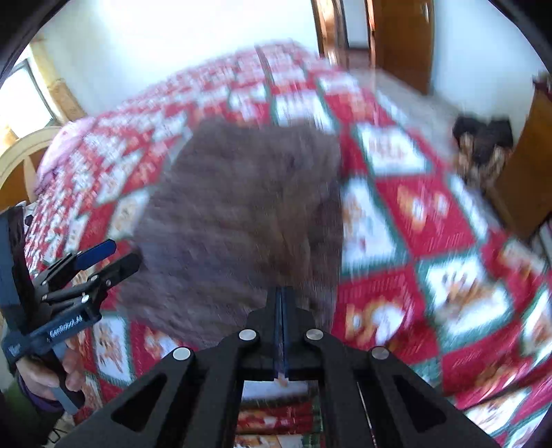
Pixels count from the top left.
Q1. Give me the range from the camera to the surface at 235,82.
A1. ~43.8 cm

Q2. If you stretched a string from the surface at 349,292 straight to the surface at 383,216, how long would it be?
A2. ~7.5 cm

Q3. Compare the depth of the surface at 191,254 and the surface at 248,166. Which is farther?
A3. the surface at 248,166

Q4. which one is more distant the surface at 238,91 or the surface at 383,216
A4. the surface at 238,91

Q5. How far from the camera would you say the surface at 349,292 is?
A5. ~15.0 cm

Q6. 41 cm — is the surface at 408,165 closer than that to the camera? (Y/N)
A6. Y

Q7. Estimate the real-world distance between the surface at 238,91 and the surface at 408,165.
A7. ~39.8 cm

